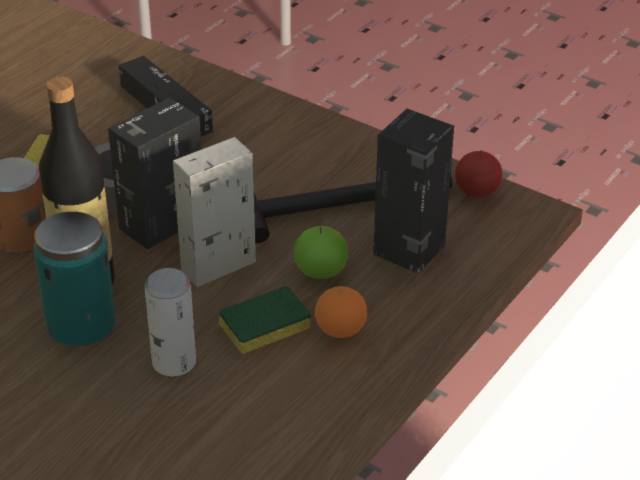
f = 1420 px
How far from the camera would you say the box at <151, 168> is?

1.83 meters

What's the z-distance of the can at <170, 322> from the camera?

1.65 meters

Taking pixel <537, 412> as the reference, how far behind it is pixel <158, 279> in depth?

0.48 meters

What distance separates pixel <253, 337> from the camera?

1.73 meters

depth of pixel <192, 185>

1.73 meters

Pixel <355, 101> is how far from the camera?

3.70 meters

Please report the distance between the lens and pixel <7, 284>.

1.84 meters

